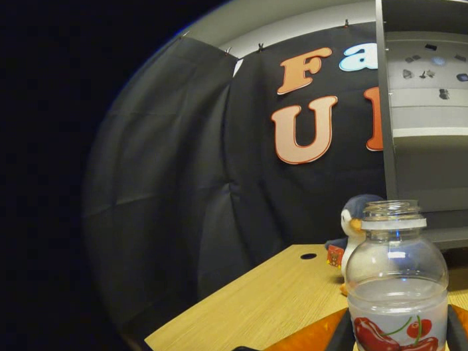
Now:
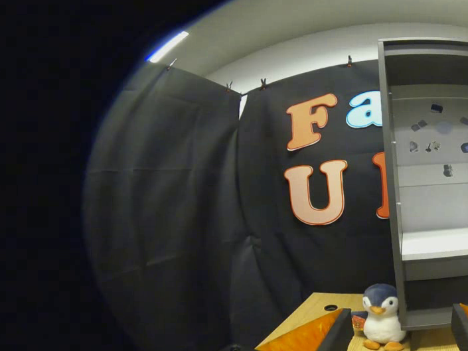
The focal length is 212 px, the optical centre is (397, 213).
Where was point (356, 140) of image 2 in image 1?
[348, 82]
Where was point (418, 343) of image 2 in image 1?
hidden
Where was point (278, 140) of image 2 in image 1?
[269, 89]
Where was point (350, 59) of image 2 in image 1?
[347, 22]
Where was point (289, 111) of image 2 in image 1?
[283, 64]
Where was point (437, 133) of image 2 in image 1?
[432, 64]
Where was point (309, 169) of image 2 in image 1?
[297, 108]
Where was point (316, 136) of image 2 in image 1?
[308, 80]
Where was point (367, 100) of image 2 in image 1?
[361, 50]
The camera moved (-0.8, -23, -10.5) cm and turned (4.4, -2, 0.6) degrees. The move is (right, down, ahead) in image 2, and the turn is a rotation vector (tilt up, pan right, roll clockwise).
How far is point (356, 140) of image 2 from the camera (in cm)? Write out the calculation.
Same point in image 1: (348, 82)
Lens distortion: too large to triangulate
Depth ≈ 95.7 cm
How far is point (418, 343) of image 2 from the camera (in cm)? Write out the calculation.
Same point in image 1: hidden, so can't triangulate
Depth ≈ 53.6 cm
